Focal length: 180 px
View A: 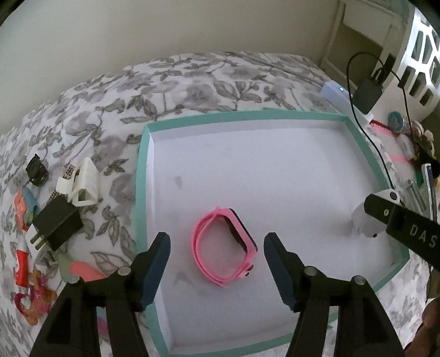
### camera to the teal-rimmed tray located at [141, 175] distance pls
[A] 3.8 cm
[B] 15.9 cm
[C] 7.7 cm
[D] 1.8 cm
[B] 15.9 cm

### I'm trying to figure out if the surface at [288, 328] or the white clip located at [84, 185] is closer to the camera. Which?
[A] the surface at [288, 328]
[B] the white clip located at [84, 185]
[A] the surface at [288, 328]

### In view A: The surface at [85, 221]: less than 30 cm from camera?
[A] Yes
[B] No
[A] Yes

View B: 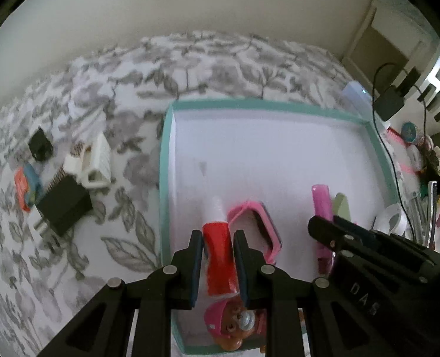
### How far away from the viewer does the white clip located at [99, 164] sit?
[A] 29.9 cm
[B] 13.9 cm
[B] 13.9 cm

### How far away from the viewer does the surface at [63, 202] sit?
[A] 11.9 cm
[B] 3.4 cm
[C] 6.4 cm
[A] 11.9 cm

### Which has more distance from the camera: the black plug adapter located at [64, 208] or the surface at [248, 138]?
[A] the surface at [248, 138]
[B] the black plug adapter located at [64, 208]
[A] the surface at [248, 138]

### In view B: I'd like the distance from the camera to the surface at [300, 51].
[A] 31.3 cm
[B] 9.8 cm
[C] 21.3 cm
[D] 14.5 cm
[A] 31.3 cm

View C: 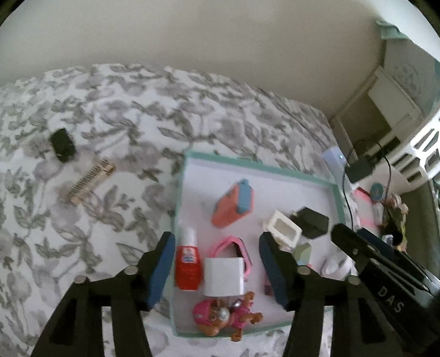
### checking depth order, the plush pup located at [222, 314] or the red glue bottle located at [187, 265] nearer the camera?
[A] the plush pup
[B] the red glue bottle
[A] the plush pup

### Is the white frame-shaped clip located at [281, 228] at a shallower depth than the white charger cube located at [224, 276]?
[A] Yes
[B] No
[B] No

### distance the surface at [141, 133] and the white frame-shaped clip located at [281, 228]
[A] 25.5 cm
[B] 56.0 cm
[A] 25.5 cm

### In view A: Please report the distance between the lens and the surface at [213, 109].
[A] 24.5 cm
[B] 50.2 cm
[A] 24.5 cm

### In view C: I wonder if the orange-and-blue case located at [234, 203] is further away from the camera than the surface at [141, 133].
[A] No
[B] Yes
[A] No

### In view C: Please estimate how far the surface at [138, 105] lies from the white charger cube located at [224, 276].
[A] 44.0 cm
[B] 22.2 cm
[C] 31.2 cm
[C] 31.2 cm

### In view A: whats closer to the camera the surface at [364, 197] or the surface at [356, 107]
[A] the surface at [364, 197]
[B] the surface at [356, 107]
[A] the surface at [364, 197]

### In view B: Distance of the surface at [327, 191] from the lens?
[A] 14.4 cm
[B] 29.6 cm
[A] 14.4 cm

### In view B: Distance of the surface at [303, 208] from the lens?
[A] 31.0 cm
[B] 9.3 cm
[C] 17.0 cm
[C] 17.0 cm

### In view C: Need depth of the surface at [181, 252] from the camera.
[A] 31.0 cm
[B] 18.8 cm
[B] 18.8 cm

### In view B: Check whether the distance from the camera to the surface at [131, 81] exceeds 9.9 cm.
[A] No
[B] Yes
[B] Yes

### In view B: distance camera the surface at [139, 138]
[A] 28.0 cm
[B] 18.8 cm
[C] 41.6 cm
[B] 18.8 cm

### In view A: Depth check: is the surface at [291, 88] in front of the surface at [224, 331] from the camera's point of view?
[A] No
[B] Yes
[A] No

